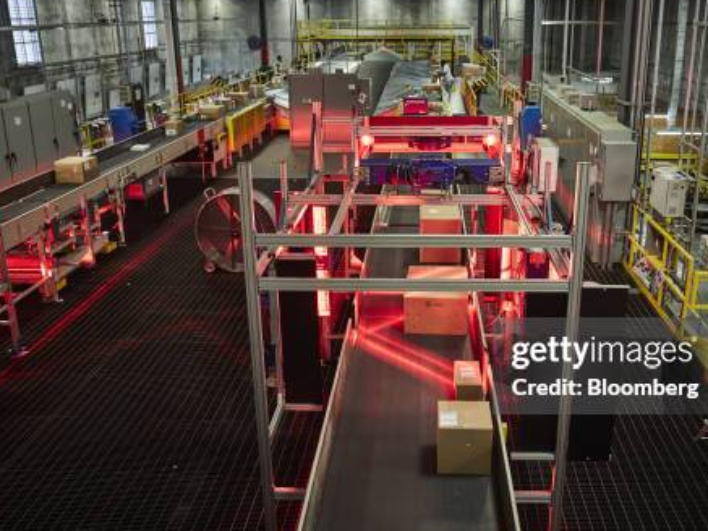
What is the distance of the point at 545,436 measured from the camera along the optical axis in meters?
6.26

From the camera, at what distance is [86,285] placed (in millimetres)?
10964

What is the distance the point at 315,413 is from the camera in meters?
7.23

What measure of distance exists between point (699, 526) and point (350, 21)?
3420 centimetres

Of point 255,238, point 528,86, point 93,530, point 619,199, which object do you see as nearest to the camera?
point 255,238

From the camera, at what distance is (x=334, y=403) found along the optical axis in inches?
212

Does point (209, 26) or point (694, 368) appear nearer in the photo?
point (694, 368)

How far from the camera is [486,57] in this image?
105ft

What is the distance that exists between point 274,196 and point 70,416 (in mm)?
8261

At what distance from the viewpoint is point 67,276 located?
1128 cm

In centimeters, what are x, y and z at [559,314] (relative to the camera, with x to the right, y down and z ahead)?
(182, 44, 584)

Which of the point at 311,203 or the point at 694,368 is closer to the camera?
the point at 311,203

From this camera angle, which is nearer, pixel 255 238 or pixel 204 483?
pixel 255 238

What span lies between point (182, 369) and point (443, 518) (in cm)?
464

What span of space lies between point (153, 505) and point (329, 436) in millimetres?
1929

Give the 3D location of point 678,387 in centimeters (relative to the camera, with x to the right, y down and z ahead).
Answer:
(364, 137, 733)

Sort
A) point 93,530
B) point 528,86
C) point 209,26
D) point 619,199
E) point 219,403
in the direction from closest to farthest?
point 93,530
point 219,403
point 619,199
point 528,86
point 209,26

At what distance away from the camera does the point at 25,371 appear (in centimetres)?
838

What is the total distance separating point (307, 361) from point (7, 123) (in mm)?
9942

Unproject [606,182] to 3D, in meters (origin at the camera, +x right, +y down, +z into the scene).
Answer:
(4.03, -1.33, 10.45)

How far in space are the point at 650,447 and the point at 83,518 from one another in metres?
5.19

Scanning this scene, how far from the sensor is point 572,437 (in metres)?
6.15

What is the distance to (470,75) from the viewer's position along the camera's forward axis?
22905 millimetres
